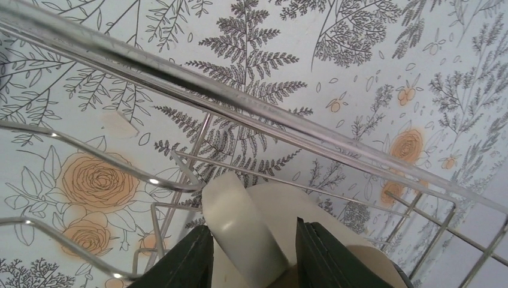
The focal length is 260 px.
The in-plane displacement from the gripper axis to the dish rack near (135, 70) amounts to 6.7cm to the left and 5.0cm up.
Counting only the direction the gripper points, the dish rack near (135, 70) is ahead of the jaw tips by 6.5cm.
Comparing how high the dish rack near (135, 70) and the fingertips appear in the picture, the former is higher.
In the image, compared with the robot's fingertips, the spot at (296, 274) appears lower.
